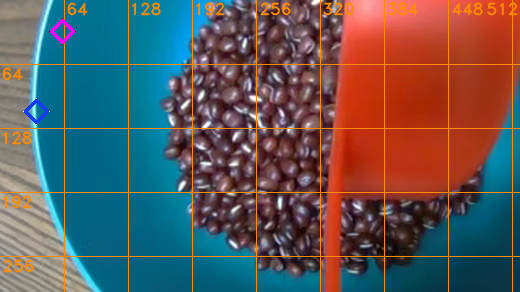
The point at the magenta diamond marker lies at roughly 18.2 centimetres from the camera.
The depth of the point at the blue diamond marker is 18.0 centimetres.
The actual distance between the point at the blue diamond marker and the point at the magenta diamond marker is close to 2.7 centimetres.
